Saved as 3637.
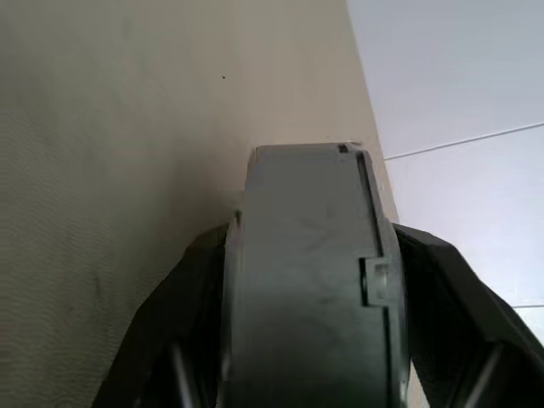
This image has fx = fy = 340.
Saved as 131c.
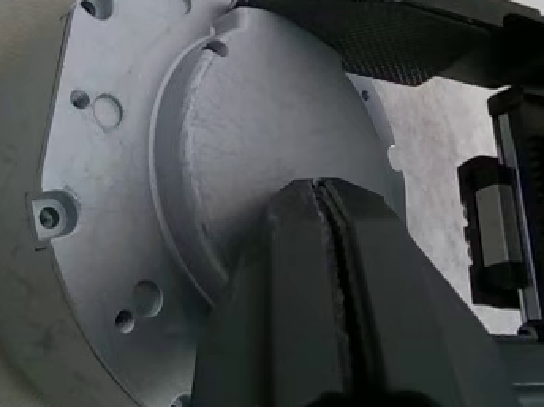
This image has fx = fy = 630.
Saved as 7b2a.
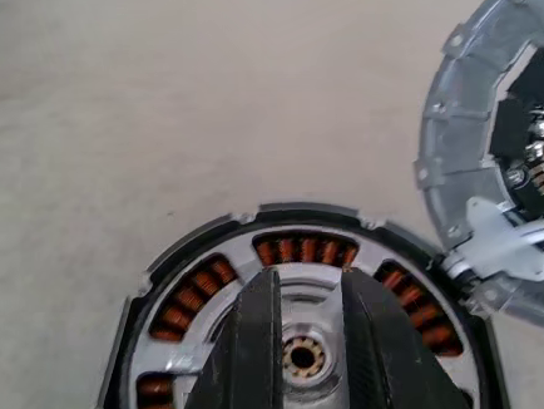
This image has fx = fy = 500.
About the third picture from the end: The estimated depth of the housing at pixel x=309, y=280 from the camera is 6 cm.
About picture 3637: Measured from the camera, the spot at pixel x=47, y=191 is 8 cm away.
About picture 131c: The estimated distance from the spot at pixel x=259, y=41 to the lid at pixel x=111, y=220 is 5 cm.
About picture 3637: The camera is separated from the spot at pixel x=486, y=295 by 6 cm.
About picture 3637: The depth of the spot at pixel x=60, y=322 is 7 cm.
